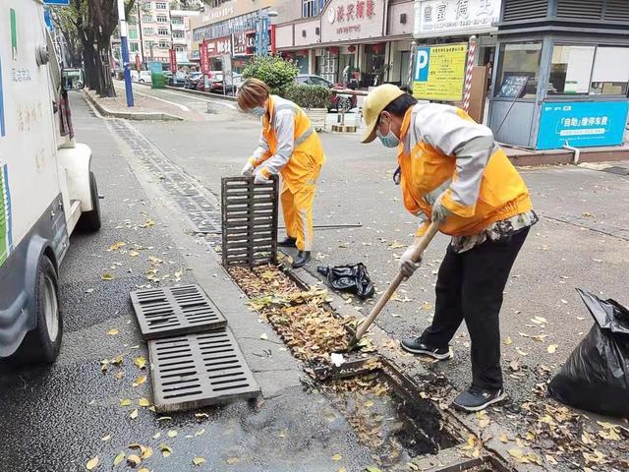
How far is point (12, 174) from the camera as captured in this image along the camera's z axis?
2.81m

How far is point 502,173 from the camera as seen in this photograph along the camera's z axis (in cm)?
258

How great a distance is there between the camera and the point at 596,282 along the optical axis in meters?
4.71

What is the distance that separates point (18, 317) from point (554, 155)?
401 inches

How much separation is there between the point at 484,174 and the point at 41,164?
2760 millimetres

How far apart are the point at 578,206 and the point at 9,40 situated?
272 inches

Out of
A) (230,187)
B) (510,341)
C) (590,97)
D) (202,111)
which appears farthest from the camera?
(202,111)

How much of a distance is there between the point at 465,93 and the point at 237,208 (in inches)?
329

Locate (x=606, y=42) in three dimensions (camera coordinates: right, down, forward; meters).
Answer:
(5.50, -3.63, 10.28)

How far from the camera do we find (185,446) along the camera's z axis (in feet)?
8.64

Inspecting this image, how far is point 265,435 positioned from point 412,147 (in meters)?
1.59

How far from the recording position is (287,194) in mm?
4984

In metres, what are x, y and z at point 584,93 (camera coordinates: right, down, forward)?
(5.25, -2.76, 10.63)

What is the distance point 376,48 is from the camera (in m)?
31.0

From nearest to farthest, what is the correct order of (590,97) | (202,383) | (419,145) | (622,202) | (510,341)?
(419,145)
(202,383)
(510,341)
(622,202)
(590,97)

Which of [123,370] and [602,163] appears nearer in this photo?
[123,370]

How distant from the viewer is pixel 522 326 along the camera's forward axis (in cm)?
389

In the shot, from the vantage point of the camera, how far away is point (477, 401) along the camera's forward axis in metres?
2.88

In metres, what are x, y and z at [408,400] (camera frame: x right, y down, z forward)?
(0.52, 0.92, 3.05)

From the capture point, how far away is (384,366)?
336 cm

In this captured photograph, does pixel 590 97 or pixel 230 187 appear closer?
pixel 230 187

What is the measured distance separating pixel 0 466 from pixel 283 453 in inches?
50.8
